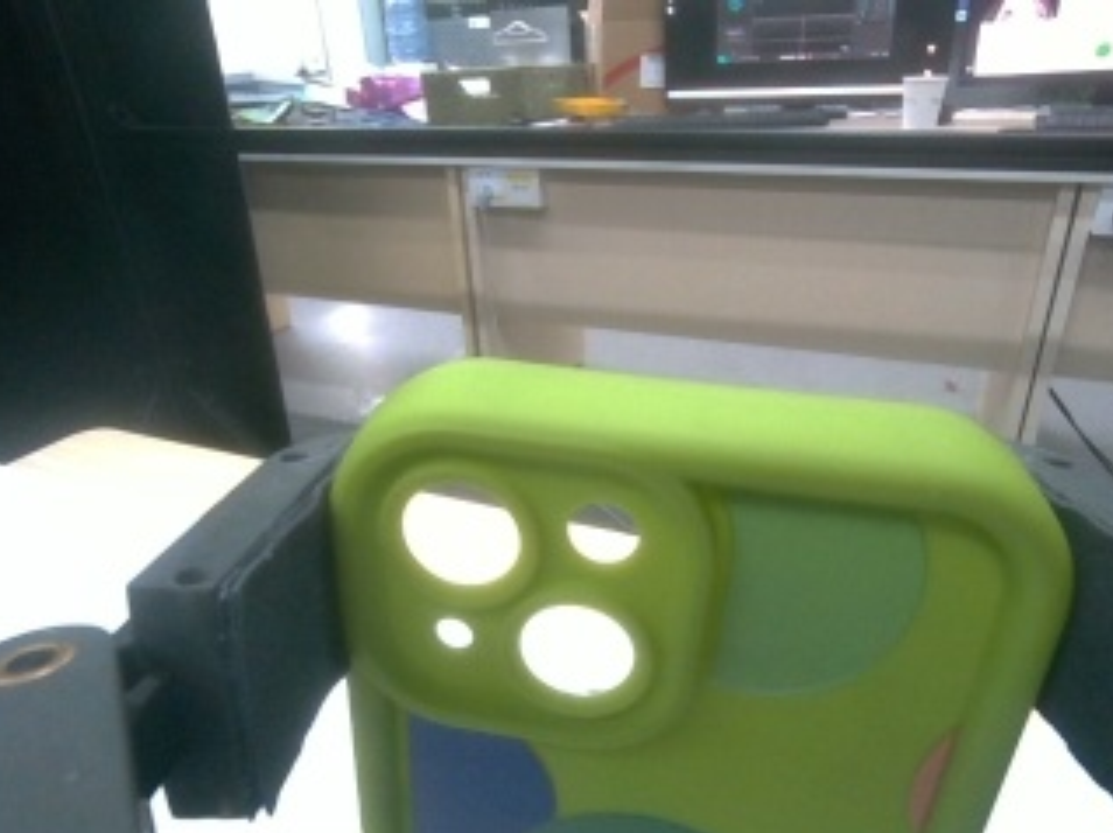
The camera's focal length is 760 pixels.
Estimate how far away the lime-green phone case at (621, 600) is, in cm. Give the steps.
Actual span ≈ 7.6 cm
Opposite edges: (344, 600), (1065, 600)
Apparent span = 1065 - 344 = 721 px
Distance from the camera = focal length · actual span / apparent span = 760 · 7.6 / 721 = 8.0 cm
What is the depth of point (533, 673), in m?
0.085
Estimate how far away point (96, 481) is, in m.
0.540
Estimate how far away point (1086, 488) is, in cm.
8.3
